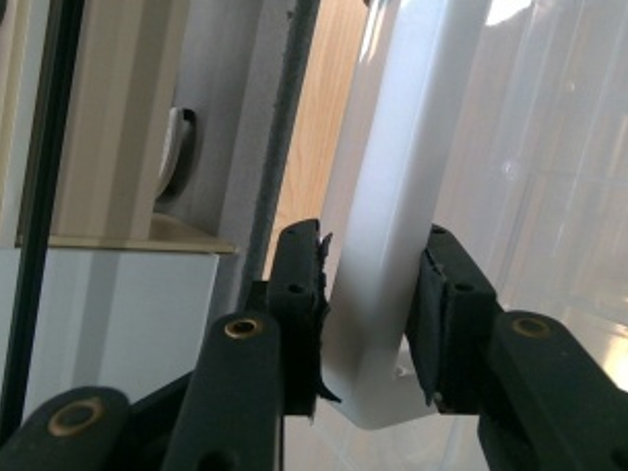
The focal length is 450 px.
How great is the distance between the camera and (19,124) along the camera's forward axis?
3.592ft

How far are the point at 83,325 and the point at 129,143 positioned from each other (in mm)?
545

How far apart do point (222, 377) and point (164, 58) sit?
1.424 meters

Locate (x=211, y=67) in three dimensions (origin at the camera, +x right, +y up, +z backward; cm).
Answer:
(-41.6, 68.7, -182.1)

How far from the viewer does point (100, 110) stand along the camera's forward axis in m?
1.233

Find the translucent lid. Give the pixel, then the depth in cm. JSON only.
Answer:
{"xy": [389, 220], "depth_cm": 8.9}

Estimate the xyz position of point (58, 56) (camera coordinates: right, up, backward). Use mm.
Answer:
(-490, 344, -855)

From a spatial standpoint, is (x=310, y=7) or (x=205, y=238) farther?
(x=205, y=238)

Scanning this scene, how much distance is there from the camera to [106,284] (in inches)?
52.10

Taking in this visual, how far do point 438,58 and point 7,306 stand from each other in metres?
1.383

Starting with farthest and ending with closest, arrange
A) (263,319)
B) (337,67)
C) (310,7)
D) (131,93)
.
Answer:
1. (310,7)
2. (131,93)
3. (337,67)
4. (263,319)

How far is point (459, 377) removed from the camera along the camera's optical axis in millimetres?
81

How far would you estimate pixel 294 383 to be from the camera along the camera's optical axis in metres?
0.085

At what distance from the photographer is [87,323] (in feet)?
4.309

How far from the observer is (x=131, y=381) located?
144.8 cm

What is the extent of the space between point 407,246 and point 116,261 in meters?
1.379

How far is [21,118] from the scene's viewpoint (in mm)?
1094

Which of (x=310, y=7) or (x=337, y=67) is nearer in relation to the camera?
(x=337, y=67)
